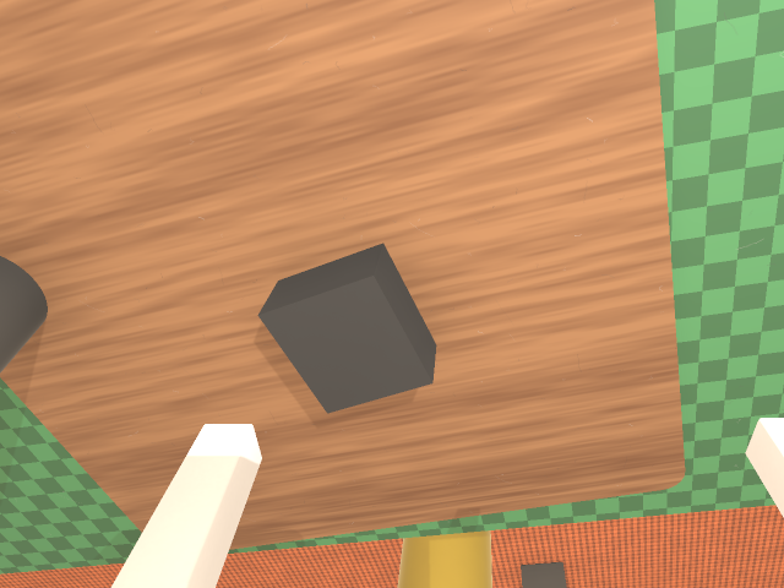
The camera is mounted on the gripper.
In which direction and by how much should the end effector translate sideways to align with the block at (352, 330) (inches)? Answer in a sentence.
The side-to-side move that centers the gripper on the block at (352, 330) is 2.0 inches to the left.
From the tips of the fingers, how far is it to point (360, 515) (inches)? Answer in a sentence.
The distance from the fingertips to point (360, 515) is 10.5 inches.
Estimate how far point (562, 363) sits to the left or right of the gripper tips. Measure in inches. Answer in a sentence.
To be in line with point (562, 363), the fingertips should slide 1.8 inches to the right.
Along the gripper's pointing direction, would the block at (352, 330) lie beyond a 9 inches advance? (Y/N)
N
